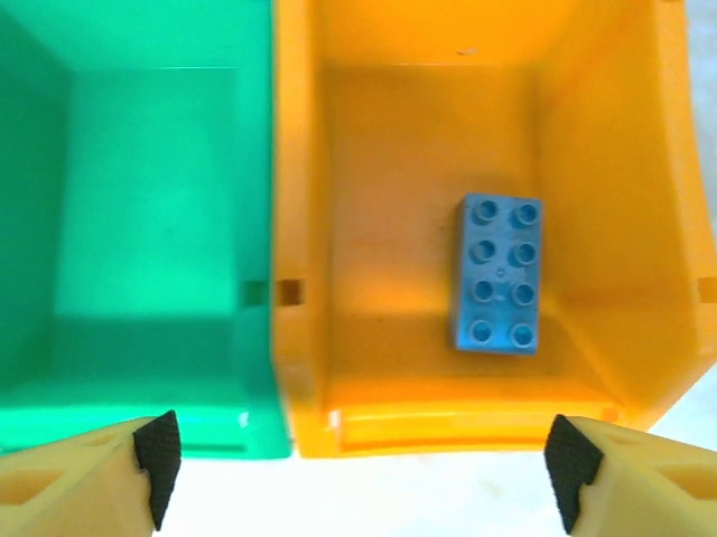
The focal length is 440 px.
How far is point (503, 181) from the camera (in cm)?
19.9
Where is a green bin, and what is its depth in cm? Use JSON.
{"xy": [136, 101], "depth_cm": 20.4}
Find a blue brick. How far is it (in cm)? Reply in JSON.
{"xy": [496, 302], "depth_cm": 17.3}
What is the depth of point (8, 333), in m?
0.18
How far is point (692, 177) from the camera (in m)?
0.12
